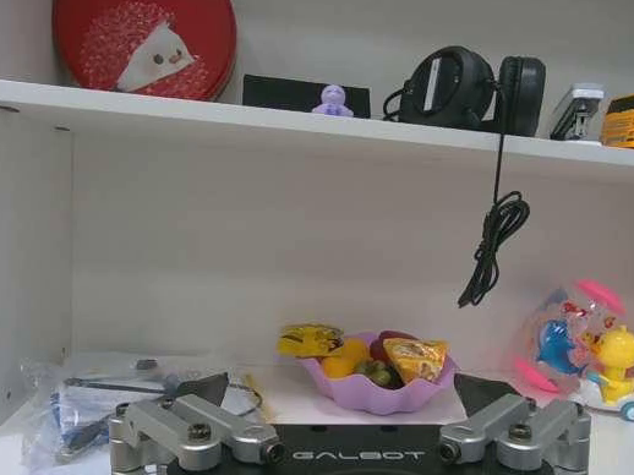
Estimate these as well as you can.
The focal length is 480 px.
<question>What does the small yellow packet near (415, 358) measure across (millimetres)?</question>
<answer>My estimate is 66 millimetres.</answer>
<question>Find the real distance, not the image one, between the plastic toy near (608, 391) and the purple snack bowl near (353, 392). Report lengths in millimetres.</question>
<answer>I'd say 356 millimetres.</answer>
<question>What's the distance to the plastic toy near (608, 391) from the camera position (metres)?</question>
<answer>Roughly 0.641 metres from the viewpoint.</answer>
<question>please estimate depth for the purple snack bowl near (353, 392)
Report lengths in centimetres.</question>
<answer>Its depth is about 57.5 centimetres.</answer>
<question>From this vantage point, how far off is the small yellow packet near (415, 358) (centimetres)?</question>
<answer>Maybe 59.4 centimetres.</answer>
